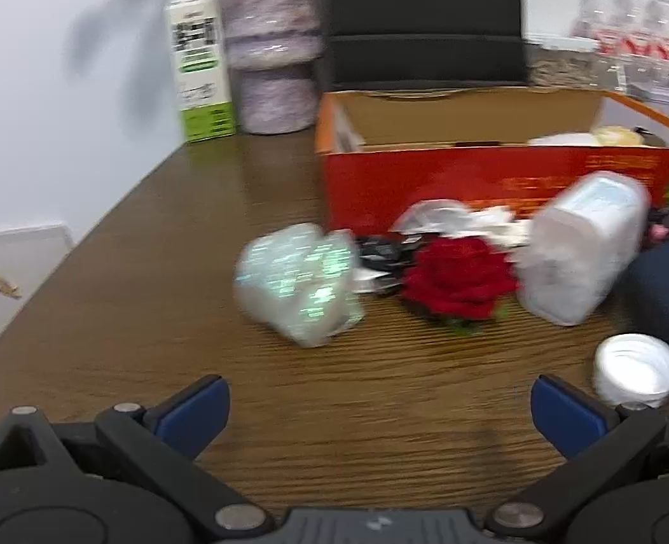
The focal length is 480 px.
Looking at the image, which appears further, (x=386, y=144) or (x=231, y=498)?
(x=386, y=144)

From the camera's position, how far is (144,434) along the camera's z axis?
8.5 centimetres

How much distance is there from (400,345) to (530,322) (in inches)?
2.93

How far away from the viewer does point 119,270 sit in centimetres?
34.7

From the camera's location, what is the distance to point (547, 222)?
0.726 feet

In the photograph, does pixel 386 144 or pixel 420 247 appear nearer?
pixel 420 247

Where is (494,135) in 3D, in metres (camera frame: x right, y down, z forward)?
(0.182, -0.157, 0.508)

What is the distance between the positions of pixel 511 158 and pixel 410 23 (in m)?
0.358

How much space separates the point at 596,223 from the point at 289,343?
6.76 inches

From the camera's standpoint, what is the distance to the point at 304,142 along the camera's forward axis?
0.588m

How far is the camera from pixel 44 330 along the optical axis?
0.938ft

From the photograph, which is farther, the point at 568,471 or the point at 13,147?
the point at 13,147

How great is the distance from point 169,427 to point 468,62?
593mm

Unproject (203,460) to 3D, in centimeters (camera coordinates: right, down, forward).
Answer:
(-5.9, 8.2, 19.1)

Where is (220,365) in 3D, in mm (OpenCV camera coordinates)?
(-61, 50, 245)

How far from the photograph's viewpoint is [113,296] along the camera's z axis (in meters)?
0.314

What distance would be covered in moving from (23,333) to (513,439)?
317 mm

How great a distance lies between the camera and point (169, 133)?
75.9 cm

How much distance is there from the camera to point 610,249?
0.214 meters

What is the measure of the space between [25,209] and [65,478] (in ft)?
3.335

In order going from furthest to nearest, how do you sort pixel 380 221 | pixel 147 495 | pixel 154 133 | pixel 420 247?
1. pixel 154 133
2. pixel 380 221
3. pixel 420 247
4. pixel 147 495

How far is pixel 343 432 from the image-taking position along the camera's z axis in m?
0.197

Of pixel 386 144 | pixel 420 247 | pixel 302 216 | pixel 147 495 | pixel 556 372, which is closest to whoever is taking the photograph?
pixel 147 495
